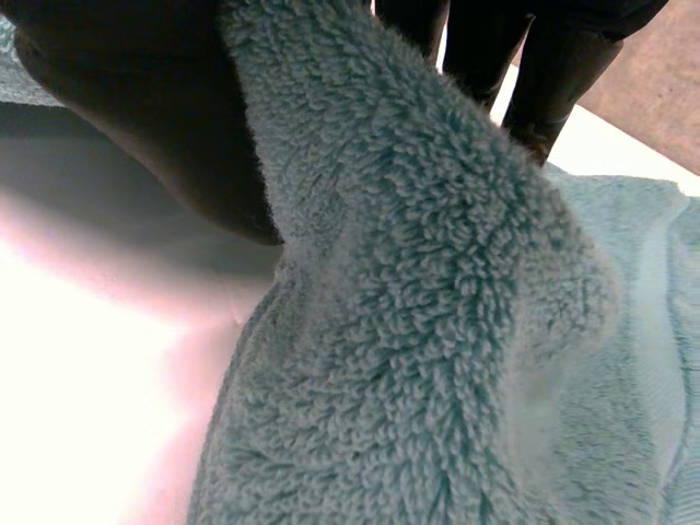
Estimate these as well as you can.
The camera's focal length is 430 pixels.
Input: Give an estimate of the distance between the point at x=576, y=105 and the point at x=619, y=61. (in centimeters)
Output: 7.0
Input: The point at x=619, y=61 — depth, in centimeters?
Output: 56.6
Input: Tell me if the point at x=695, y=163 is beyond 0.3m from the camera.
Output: yes
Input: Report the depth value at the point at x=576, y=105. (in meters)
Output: 0.612
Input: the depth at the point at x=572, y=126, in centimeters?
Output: 56.2
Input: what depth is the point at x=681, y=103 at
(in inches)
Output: 20.9
